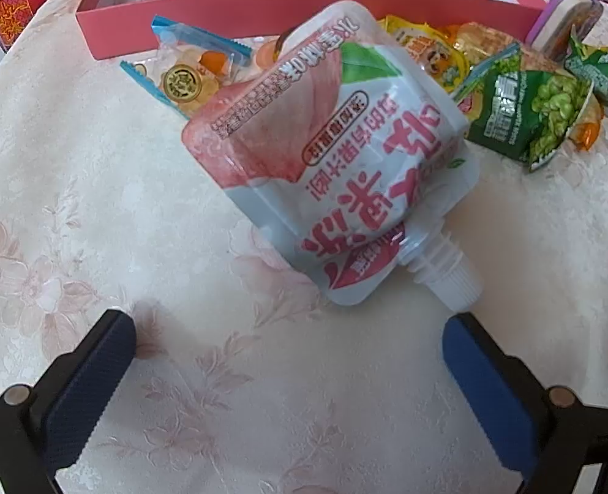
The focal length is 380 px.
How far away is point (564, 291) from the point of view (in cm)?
12.5

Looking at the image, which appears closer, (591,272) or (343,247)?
(343,247)

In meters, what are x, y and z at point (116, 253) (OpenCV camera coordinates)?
(-0.069, 0.004, 0.126)

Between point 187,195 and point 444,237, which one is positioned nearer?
point 444,237

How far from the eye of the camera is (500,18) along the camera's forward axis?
172 mm

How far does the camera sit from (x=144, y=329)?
0.382 feet

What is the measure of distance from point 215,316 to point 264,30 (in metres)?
0.148

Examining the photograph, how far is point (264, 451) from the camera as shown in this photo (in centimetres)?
10.4

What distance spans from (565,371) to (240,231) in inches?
5.34

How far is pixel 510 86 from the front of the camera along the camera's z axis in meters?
0.131

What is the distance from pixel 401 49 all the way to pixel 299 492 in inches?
5.52

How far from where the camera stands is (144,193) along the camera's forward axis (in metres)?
0.136

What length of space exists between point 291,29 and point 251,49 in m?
0.023

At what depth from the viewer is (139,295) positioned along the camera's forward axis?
12.1cm

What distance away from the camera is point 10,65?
16.8cm

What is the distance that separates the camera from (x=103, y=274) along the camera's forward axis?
0.403ft

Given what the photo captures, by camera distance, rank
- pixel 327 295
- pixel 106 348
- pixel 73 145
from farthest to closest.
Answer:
pixel 73 145 → pixel 327 295 → pixel 106 348

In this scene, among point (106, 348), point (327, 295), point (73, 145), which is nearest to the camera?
point (106, 348)

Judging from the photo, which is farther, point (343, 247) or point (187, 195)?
point (187, 195)

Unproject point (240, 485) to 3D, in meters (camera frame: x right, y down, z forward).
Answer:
(-0.019, 0.075, 0.099)

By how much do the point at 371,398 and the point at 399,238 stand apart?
0.167 ft

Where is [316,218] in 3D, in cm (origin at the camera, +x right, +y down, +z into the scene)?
(0.3, -0.8, 10.2)

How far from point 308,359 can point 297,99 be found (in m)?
0.079
